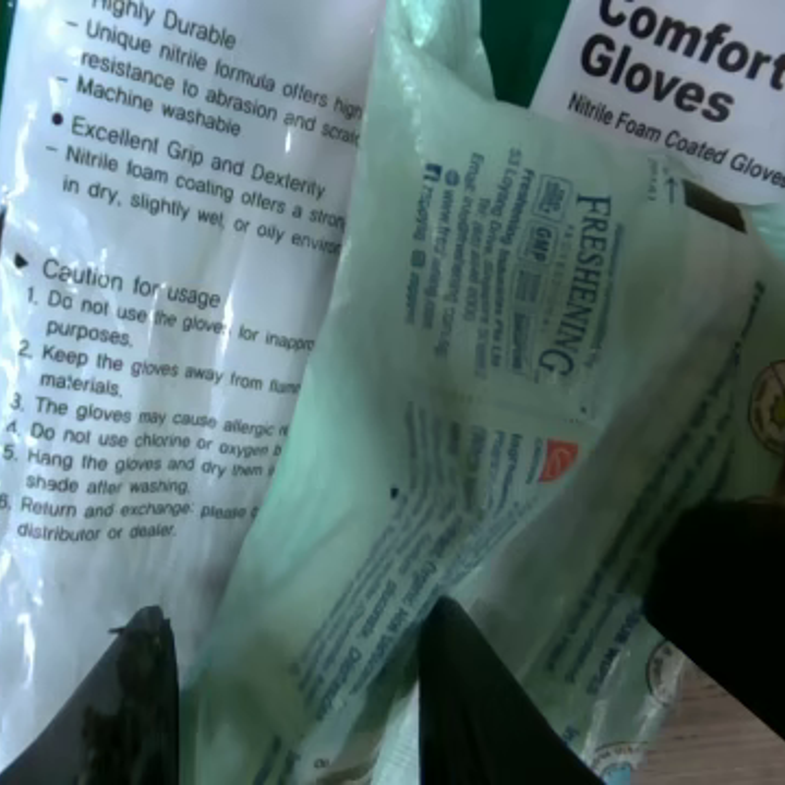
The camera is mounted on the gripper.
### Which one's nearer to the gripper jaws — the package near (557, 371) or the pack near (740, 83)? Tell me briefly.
The package sits closer.

